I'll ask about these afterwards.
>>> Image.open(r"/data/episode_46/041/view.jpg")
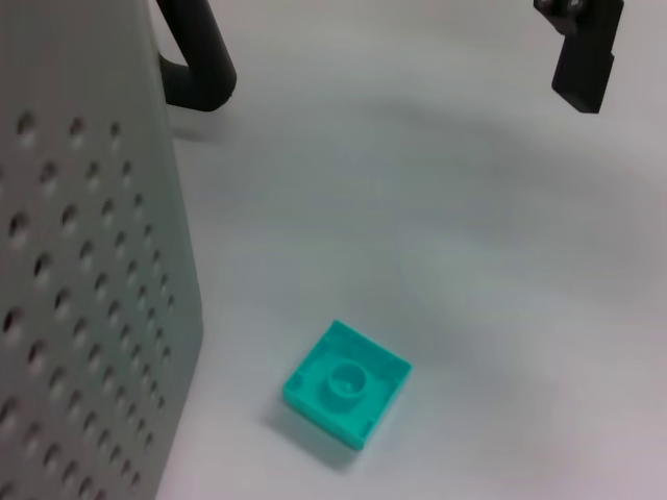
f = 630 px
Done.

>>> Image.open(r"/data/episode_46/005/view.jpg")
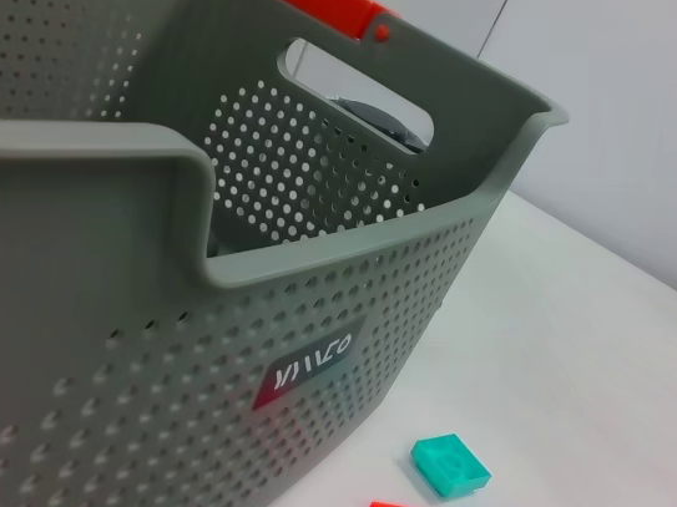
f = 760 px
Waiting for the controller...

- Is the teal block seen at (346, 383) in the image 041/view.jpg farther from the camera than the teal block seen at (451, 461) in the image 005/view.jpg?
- No.
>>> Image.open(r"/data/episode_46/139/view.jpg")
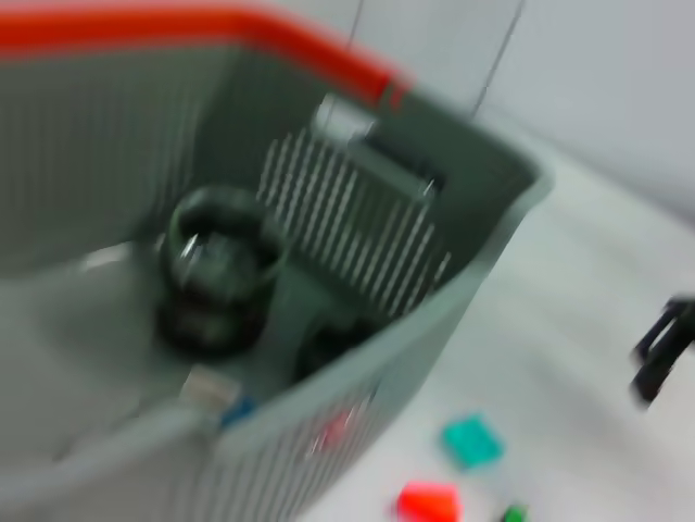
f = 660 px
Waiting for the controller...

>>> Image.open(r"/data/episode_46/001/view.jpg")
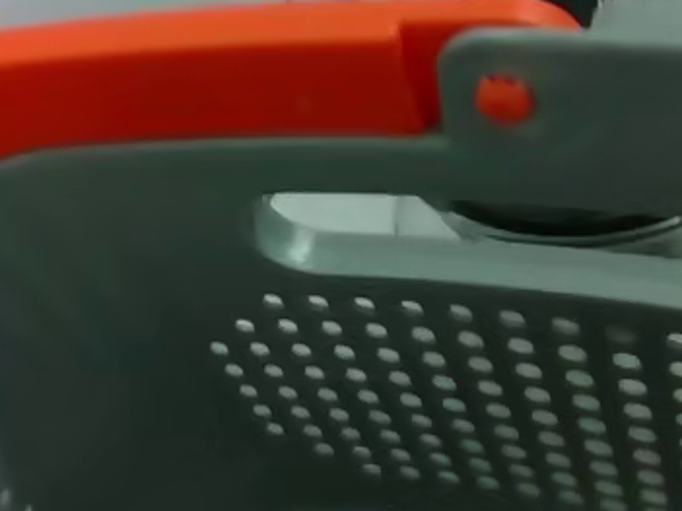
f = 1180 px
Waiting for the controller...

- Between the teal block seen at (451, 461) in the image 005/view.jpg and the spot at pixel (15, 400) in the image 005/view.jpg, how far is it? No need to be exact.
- 295 millimetres.
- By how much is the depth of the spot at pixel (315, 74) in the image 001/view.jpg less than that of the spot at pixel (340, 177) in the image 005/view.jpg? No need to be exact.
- 275 millimetres.
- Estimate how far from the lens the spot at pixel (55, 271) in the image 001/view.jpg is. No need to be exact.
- 239 millimetres.
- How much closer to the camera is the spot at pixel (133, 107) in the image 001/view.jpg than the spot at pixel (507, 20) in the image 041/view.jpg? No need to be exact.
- 137 millimetres.
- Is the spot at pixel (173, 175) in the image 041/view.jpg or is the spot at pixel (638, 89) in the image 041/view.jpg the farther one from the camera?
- The spot at pixel (638, 89) in the image 041/view.jpg.
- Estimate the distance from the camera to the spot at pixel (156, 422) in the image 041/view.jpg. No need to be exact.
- 172 millimetres.
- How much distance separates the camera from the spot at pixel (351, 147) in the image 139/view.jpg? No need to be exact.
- 471 millimetres.
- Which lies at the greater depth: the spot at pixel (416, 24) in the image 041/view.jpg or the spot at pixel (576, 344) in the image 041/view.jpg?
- The spot at pixel (416, 24) in the image 041/view.jpg.
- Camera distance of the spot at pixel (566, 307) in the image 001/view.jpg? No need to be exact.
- 222 millimetres.
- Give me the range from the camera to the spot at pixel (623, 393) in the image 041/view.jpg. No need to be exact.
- 219 millimetres.
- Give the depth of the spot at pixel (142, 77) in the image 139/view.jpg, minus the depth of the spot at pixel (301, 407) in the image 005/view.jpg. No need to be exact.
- 137 millimetres.
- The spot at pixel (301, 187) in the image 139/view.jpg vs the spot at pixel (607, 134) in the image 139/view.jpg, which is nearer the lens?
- The spot at pixel (301, 187) in the image 139/view.jpg.
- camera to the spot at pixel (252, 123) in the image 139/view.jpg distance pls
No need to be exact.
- 495 millimetres.
